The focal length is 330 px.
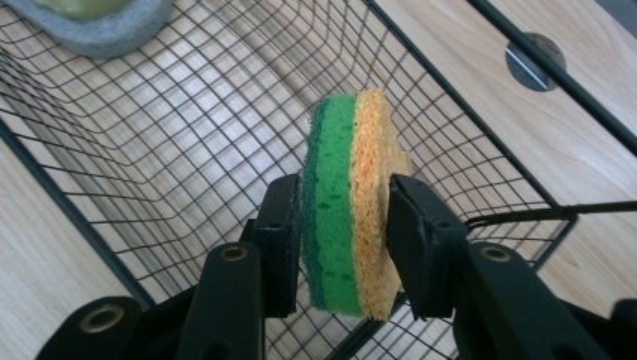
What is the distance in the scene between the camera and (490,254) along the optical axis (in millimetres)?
70

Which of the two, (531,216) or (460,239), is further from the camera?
(531,216)

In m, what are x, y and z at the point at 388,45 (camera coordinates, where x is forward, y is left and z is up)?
(0.226, -0.049, 0.093)

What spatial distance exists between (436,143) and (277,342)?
0.156m

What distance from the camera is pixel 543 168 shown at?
223 mm

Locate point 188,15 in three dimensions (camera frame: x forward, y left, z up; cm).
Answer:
(21.3, 8.5, 10.8)

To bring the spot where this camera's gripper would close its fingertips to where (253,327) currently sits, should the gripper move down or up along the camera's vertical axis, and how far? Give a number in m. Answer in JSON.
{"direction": "down", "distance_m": 0.017}

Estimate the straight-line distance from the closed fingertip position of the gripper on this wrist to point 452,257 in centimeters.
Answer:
4.8

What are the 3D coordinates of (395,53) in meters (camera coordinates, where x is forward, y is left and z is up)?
(0.225, -0.054, 0.087)

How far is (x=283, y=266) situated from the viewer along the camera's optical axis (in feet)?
0.241

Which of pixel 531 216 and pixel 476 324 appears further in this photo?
pixel 531 216

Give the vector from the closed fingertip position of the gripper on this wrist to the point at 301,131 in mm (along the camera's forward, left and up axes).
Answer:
(92, 19, 37)

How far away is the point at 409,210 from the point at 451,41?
20.2 cm

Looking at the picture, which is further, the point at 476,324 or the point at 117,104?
the point at 117,104

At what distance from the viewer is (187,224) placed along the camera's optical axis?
18.4 centimetres

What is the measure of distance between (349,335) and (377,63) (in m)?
0.173

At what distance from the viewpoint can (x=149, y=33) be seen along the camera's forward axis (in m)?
0.198

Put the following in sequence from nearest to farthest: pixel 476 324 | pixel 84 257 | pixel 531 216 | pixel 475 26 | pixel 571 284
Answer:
pixel 476 324 < pixel 531 216 < pixel 84 257 < pixel 571 284 < pixel 475 26

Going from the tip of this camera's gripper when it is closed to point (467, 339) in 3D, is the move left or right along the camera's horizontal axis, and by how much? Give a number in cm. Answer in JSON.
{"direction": "right", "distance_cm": 2.1}

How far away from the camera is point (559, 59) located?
9.72 inches

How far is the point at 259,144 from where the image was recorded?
0.200m

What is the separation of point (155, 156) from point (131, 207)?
3.2cm

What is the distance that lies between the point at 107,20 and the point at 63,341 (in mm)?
192

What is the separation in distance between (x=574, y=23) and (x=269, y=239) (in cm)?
30.8

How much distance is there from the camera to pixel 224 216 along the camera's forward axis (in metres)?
0.189

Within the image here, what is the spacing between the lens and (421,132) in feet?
0.709

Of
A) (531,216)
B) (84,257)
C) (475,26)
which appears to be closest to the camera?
(531,216)
